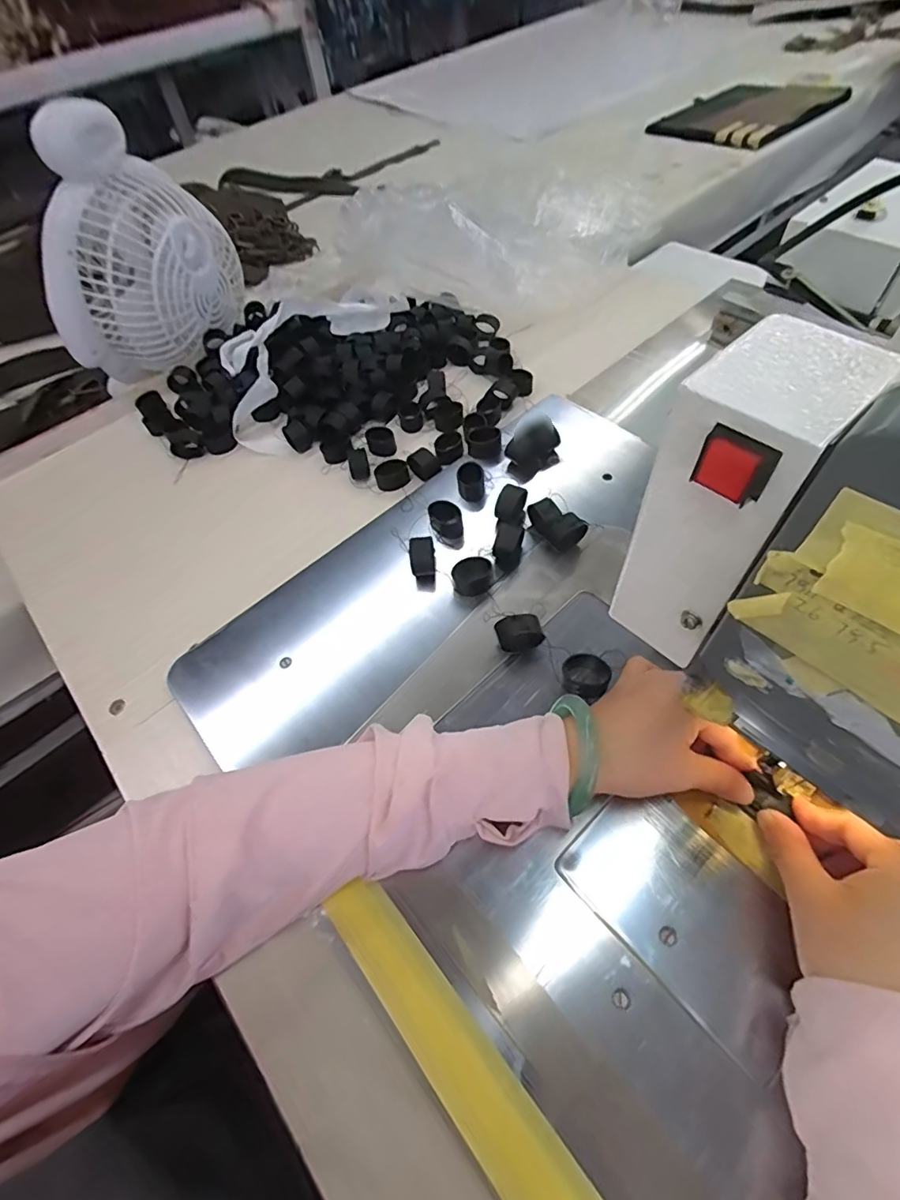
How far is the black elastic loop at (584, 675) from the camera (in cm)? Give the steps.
Endpoints: (588, 653), (588, 704)
Real size: about 3.4 cm
Size in the image = 704 - 653 = 51 px
Focal length: about 520 px
Depth = focal length * real size / size in the image = 520 * 3.4 / 51 = 34.7 cm
